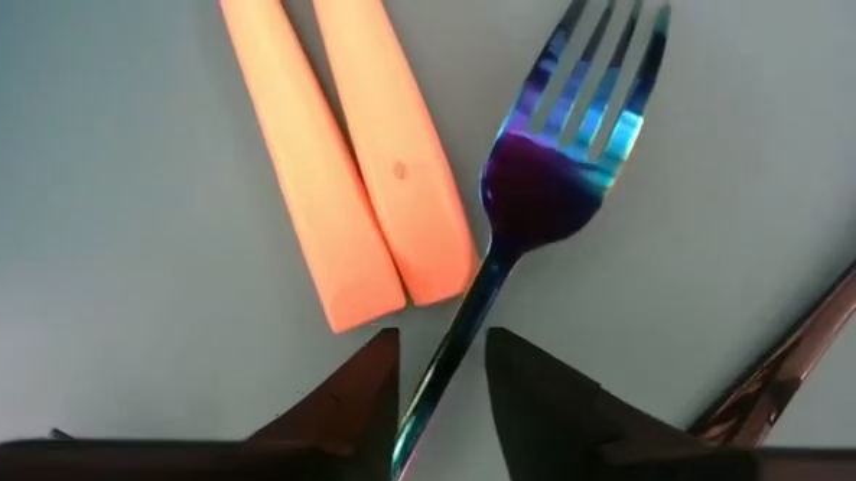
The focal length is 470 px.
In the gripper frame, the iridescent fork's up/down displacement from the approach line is 3.8 cm up.
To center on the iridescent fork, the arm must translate right.
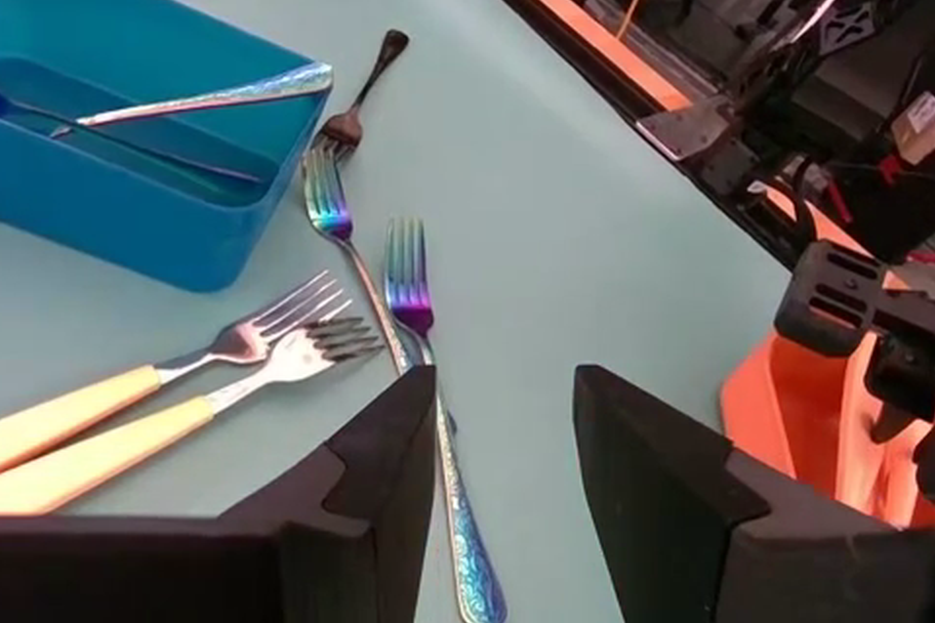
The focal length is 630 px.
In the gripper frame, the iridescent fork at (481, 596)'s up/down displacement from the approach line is 15.2 cm down.
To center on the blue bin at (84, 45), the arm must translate left.
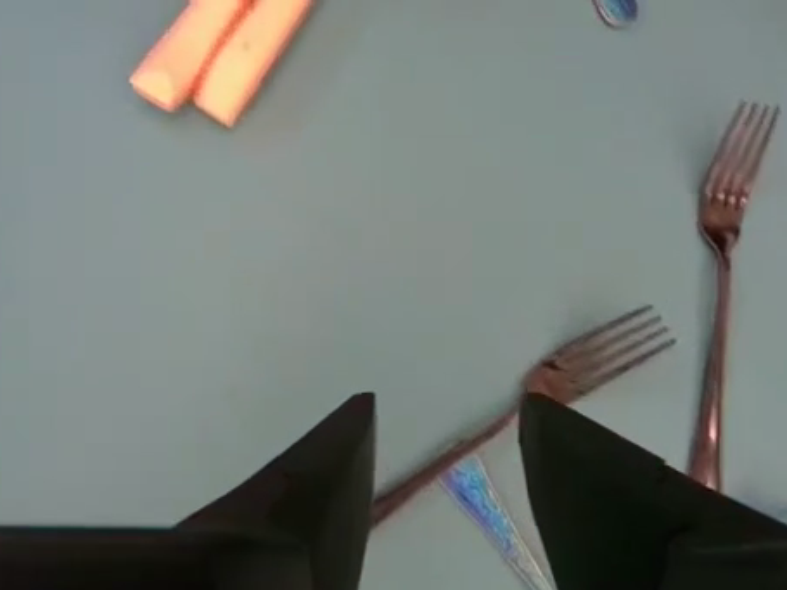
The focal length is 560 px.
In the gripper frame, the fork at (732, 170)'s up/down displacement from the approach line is 2.9 cm up.
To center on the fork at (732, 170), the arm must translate right.
